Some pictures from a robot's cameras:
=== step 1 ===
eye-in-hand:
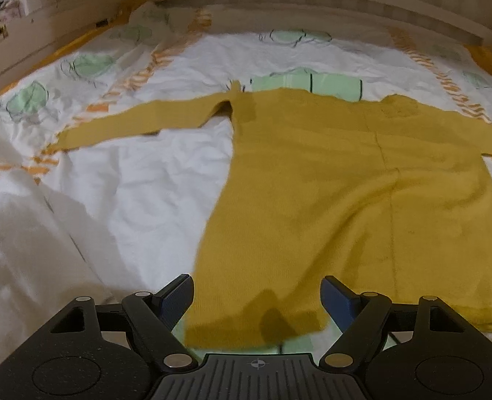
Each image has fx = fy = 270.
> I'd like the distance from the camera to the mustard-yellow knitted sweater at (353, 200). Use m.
0.241 m.
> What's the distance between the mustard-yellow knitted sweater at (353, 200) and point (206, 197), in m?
0.145 m.
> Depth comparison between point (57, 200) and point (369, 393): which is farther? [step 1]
Point (57, 200).
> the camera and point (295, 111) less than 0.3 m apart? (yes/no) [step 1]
No.
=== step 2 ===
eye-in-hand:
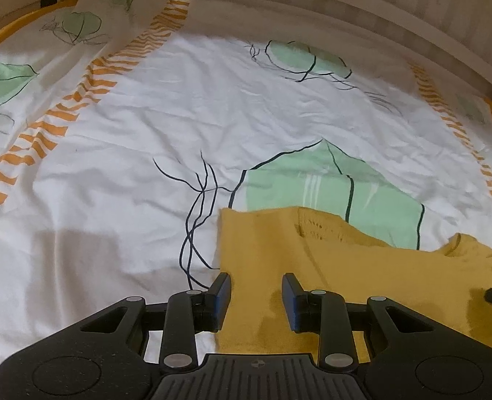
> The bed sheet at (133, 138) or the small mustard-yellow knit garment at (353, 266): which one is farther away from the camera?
The bed sheet.
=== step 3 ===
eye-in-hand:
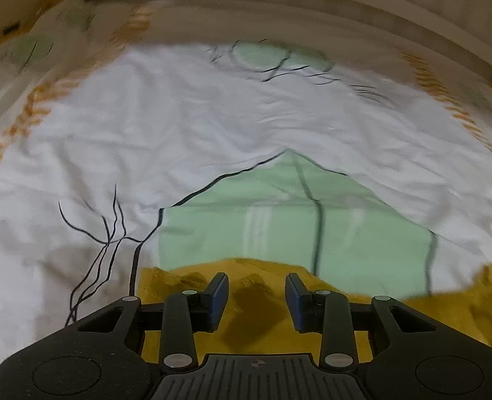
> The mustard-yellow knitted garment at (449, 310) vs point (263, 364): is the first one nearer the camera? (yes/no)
No.
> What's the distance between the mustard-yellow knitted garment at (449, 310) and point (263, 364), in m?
0.174 m.
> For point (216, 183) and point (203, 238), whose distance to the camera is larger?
Point (216, 183).
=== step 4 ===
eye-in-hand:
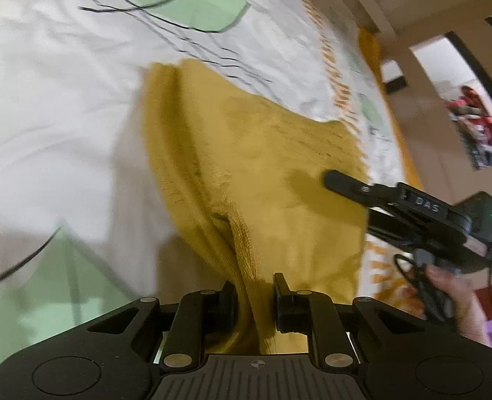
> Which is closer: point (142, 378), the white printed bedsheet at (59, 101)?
Point (142, 378).
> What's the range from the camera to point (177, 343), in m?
0.066 m.
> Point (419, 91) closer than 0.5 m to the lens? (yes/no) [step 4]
No.
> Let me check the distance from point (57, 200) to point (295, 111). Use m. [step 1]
0.361 m.
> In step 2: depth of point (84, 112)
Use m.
0.325 m.
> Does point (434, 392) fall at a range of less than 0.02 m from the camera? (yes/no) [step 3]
No.
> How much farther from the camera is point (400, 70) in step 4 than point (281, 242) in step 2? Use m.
0.715 m.
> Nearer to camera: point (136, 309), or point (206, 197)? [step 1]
Point (136, 309).
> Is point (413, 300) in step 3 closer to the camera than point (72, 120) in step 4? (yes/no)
No.
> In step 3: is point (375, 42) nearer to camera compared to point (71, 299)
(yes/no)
No.
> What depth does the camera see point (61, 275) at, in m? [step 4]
0.101 m.
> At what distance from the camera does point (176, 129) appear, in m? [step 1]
0.376 m.
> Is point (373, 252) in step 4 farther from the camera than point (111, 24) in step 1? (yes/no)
No.
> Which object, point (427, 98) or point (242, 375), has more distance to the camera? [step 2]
Point (427, 98).
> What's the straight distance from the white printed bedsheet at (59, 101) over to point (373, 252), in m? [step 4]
0.395 m.
